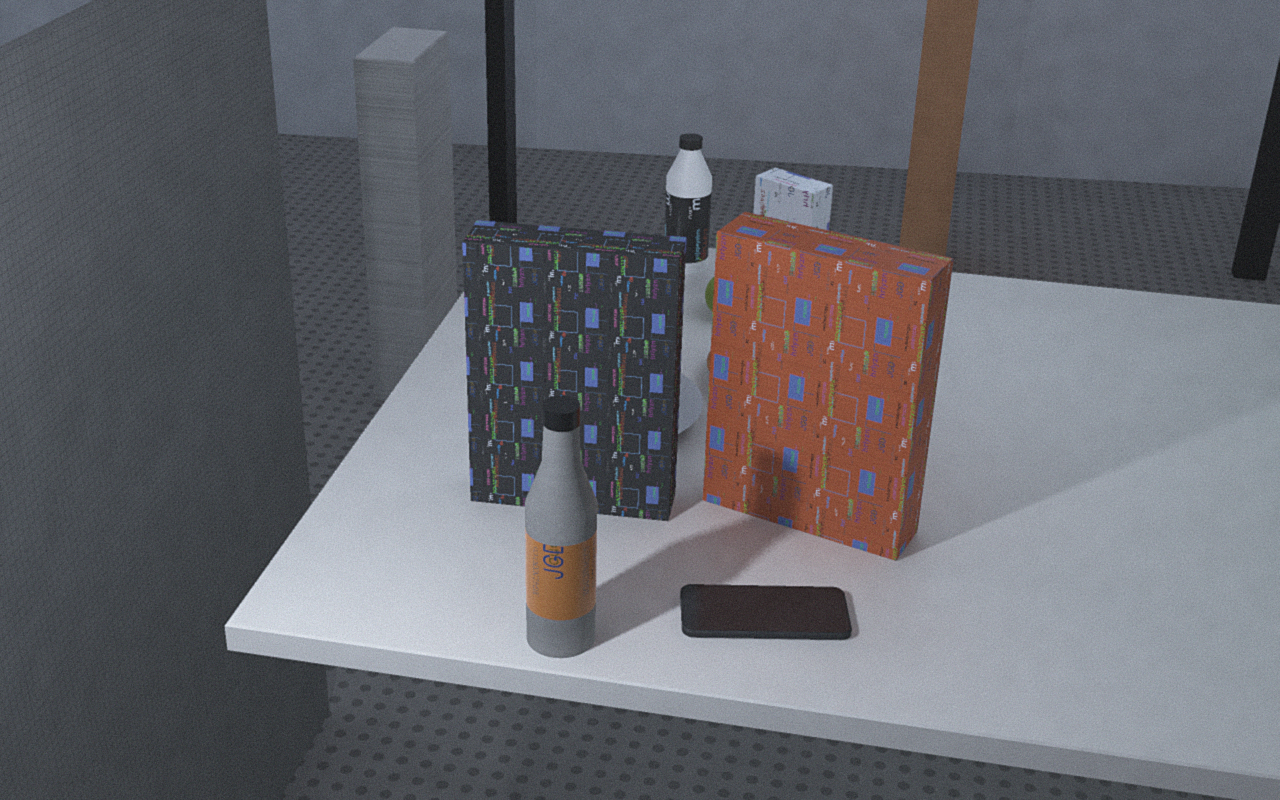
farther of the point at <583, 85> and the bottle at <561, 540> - The point at <583, 85>
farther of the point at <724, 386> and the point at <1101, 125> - The point at <1101, 125>
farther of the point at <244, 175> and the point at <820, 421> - The point at <244, 175>
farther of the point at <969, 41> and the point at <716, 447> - The point at <969, 41>
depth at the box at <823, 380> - 5 feet
